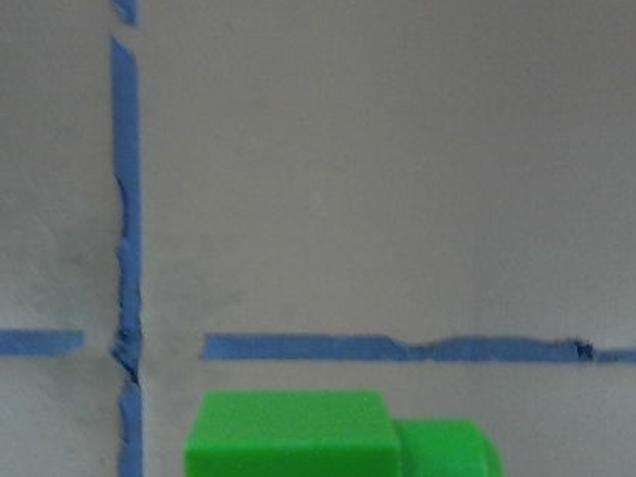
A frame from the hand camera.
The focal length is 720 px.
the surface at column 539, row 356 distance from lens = 0.283m
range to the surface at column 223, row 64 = 0.275m
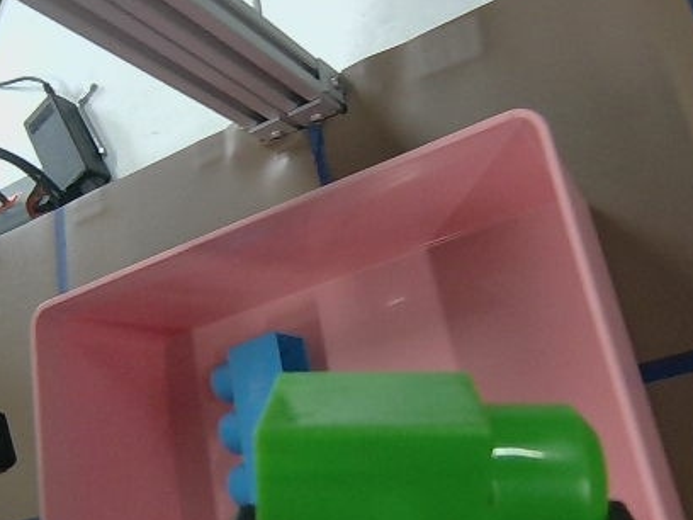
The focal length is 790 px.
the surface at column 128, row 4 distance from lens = 0.383m
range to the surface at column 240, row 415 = 0.463m
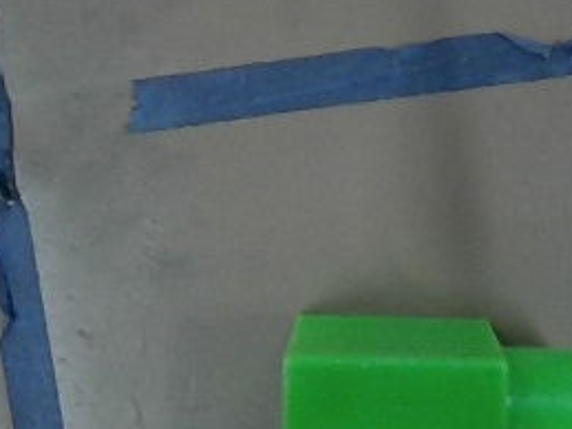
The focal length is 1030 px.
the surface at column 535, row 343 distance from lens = 0.199m
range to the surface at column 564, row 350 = 0.186m
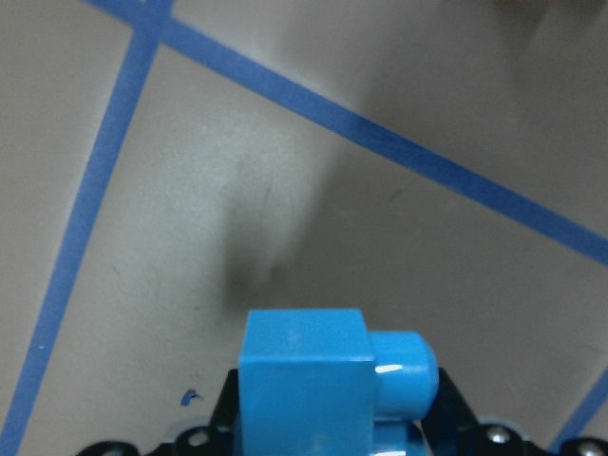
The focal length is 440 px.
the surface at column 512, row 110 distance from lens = 0.169m
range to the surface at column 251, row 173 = 0.175m
